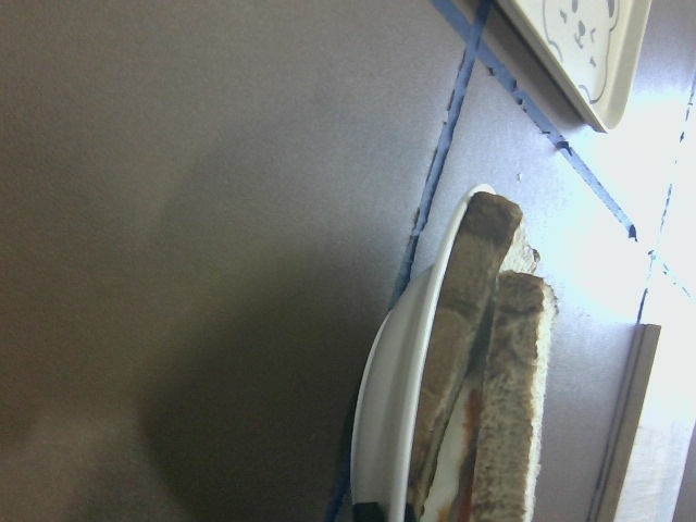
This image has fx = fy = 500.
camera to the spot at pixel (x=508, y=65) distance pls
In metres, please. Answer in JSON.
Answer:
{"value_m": 0.278}
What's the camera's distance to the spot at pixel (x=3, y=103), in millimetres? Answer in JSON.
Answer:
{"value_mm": 124}
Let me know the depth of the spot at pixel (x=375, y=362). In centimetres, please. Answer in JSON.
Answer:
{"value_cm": 17.0}
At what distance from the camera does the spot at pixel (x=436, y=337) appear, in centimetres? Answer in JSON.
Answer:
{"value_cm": 15.8}
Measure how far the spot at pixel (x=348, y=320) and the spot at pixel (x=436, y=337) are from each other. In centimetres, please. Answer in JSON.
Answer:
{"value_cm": 6.7}
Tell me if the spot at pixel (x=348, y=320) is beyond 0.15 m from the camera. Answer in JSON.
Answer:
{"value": true}
